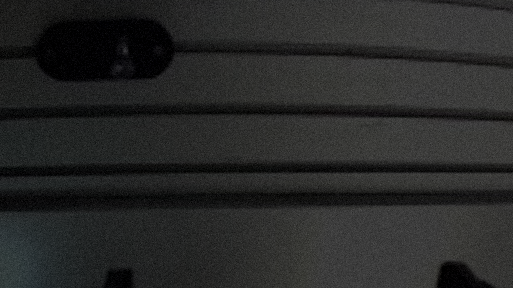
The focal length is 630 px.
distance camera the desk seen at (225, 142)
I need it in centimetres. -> 50.4
